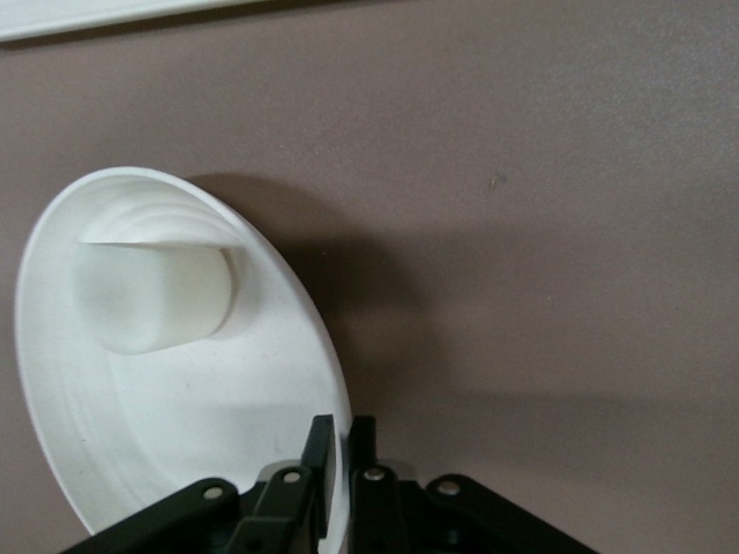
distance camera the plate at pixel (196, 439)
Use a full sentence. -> The camera's distance to the plate at pixel (196, 439) comes out to 21.5 cm.
